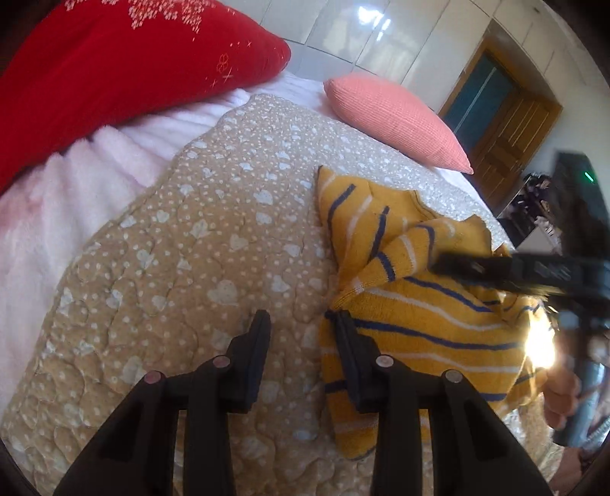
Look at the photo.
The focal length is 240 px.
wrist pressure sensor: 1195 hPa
(1) Estimate the distance from the camera to the striped knit sweater near <427, 328>.
Solution: The striped knit sweater near <427, 328> sits about 5.1 inches away.
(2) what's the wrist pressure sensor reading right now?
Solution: the wrist pressure sensor reads 1195 hPa.
(3) does the quilt near <183, 244> exceed 9 inches in distance from the camera
Write 1 for yes and 0 for no.
Solution: 0
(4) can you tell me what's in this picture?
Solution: a yellow garment with blue and white stripes is on a bed with a beige heart-patterned quilt, with red and pink pillows nearby, black gripper fingers in front and another hand-held device on the right.
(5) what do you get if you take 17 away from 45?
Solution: 45 minus 17 is 28.
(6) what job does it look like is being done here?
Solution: it looks like someone is folding or handling a piece of clothing on a bed using grippers.
